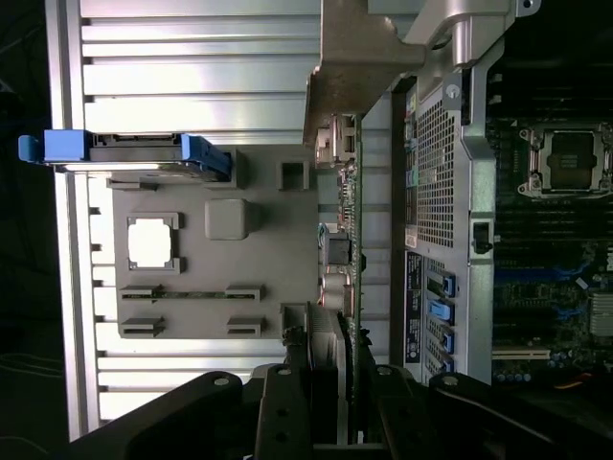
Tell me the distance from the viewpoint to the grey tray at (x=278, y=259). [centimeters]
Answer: 40.5 centimetres
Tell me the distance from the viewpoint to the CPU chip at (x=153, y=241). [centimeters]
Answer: 38.8 centimetres
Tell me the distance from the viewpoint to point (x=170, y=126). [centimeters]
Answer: 40.3 centimetres
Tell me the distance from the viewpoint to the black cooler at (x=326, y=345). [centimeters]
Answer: 12.7 centimetres
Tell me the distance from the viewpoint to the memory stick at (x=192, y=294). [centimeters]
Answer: 39.3 centimetres
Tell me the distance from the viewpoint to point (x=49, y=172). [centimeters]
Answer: 127.5 centimetres
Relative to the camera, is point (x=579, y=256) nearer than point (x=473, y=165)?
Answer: no
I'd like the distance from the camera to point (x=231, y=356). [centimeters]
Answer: 41.7 centimetres
